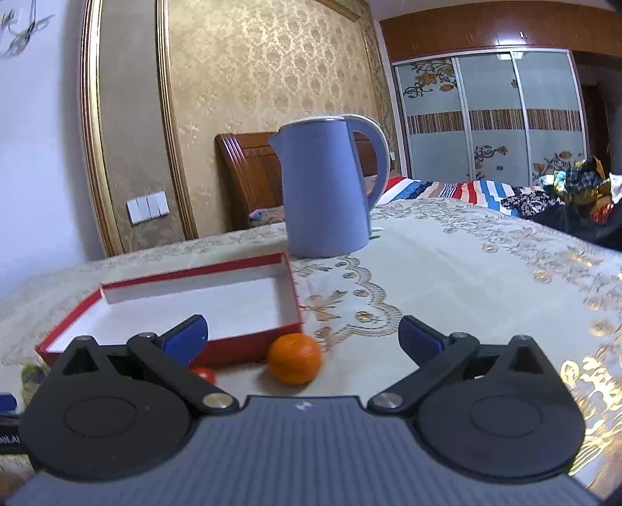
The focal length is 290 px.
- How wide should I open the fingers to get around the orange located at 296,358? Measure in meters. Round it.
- Probably around 0.04 m.
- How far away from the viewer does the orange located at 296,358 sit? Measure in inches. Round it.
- 8 in from the camera.
